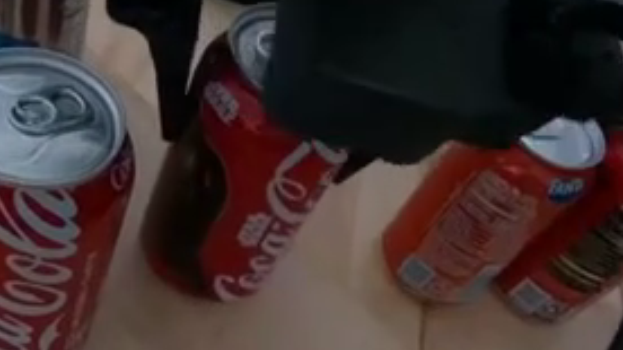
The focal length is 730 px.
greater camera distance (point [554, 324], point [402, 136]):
Point [554, 324]
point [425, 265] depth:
417 millimeters
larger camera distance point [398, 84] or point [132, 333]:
Point [132, 333]
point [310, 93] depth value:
163 millimeters
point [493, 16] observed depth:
184 millimeters
